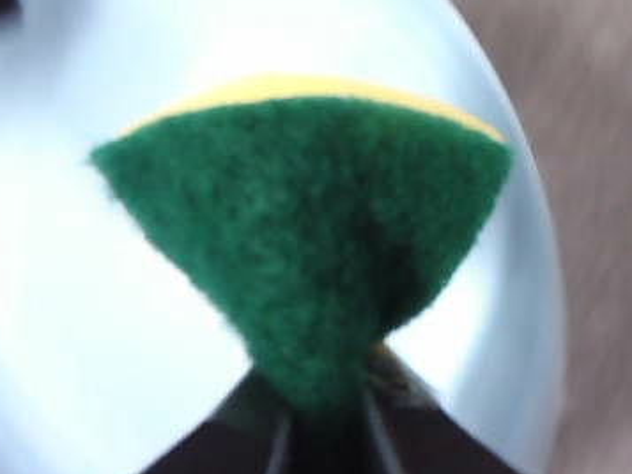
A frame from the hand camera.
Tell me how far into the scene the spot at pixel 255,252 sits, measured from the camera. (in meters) I'd say 0.100m.
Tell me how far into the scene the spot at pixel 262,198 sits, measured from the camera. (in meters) I'd estimate 0.099m.
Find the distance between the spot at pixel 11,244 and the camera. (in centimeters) I'd say 26.2cm.
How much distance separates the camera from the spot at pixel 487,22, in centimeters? Its depth is about 31.0cm.
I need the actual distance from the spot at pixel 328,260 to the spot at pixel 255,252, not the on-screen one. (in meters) Straight line: 0.009m.
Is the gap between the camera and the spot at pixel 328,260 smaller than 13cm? yep
